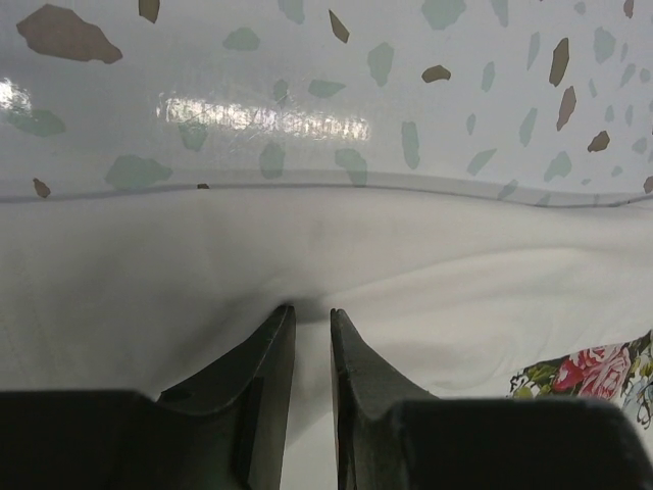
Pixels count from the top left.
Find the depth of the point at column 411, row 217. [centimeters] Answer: Looks like 16.7 centimeters.
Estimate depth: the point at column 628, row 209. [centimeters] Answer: The point at column 628, row 209 sits about 24.8 centimeters away.
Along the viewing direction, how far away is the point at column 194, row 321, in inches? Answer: Its depth is about 5.5 inches.
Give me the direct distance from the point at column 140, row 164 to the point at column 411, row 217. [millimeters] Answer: About 104 millimeters.
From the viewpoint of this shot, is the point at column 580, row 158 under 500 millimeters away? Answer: yes
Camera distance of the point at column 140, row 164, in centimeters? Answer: About 11.4 centimeters.
